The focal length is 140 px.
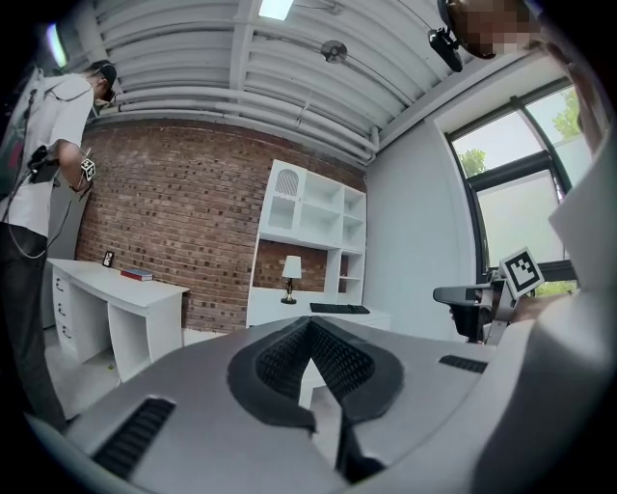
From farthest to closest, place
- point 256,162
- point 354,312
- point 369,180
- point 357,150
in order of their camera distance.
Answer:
1. point 369,180
2. point 357,150
3. point 256,162
4. point 354,312

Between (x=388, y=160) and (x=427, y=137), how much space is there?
56.3 cm

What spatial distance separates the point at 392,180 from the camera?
5.003ft

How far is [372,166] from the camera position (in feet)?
6.119

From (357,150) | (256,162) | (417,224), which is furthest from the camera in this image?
(357,150)

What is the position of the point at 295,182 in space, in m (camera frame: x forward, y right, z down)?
(1.173, -0.111, -0.540)

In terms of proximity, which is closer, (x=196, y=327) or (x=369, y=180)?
(x=196, y=327)

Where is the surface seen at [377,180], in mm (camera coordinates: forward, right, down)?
(1765, 929, -887)

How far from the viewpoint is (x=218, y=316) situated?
109.8cm

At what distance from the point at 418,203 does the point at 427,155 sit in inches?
20.94

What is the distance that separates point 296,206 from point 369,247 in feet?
3.641

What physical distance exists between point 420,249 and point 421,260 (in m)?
0.099

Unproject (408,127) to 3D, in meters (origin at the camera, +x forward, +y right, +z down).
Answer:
(1.235, 1.179, -1.405)

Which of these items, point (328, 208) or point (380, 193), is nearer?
point (328, 208)

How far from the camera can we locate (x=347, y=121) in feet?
4.938

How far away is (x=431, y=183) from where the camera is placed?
1.090m

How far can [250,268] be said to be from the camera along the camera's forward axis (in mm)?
1260

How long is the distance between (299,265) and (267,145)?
1.414 meters

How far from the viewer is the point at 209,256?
1134mm

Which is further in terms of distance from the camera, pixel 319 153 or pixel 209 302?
pixel 319 153

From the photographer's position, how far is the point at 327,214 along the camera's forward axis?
4.488ft

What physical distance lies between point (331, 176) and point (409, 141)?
3.498ft

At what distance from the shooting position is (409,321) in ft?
3.657
